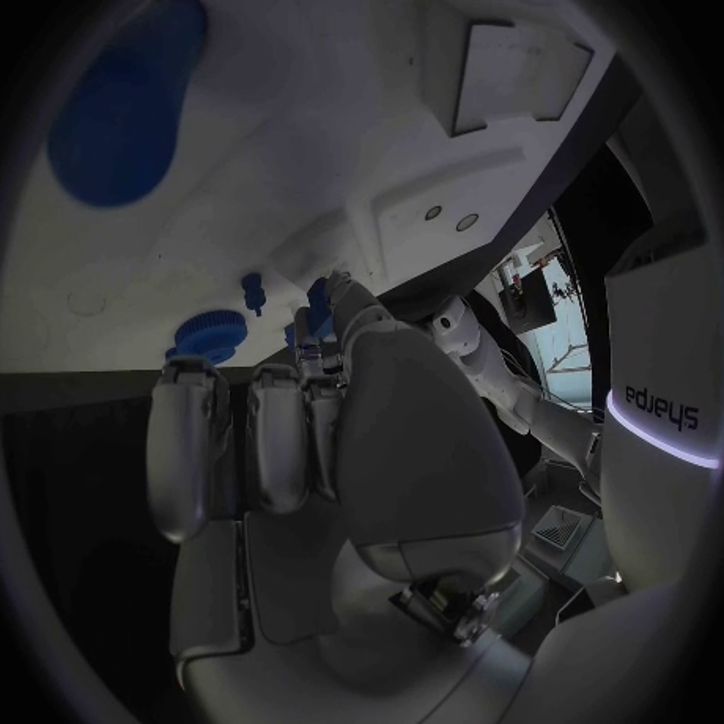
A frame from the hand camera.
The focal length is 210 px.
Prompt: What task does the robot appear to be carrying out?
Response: The robot appears to be handling small blue parts on a white work surface, possibly to assemble them.

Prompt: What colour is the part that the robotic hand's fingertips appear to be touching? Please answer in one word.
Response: Blue

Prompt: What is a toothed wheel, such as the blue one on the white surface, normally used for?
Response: It is normally used to transmit rotational motion by meshing with other toothed parts.

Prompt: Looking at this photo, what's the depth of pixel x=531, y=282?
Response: 45 in.

